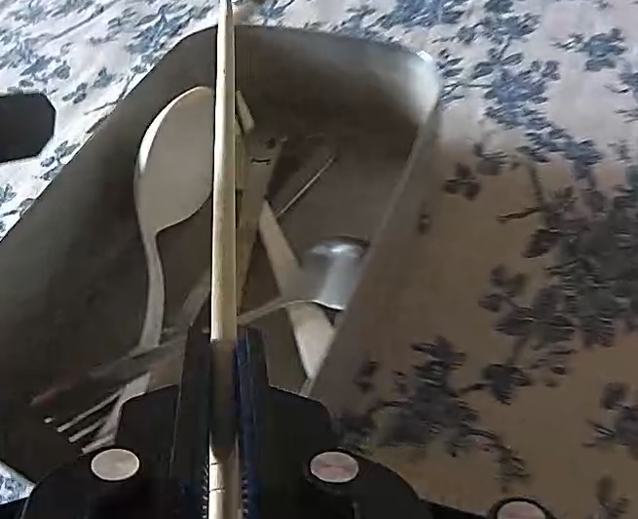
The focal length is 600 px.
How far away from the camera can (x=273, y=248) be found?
0.233m

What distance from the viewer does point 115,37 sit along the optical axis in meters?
0.371

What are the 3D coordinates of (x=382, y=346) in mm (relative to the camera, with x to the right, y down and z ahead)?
(23, 32, 218)

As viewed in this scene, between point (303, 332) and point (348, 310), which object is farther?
point (303, 332)

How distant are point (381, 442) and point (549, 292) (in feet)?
0.290

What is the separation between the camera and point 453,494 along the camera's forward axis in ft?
0.596

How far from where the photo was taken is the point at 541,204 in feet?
0.824

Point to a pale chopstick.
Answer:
(224, 167)

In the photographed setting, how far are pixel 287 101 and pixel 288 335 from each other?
118 millimetres

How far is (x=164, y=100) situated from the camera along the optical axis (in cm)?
25.3

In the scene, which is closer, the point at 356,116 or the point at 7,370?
the point at 7,370

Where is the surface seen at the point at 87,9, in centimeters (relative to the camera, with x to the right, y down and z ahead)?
(-17.4, -19.1, 40.6)

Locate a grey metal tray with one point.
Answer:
[383,225]

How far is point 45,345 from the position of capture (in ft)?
0.716

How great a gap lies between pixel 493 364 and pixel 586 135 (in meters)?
0.137

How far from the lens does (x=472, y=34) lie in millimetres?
333

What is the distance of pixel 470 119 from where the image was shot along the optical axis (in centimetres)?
28.8

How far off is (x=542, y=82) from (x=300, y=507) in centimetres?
28.5

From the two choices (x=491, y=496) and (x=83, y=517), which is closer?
(x=83, y=517)
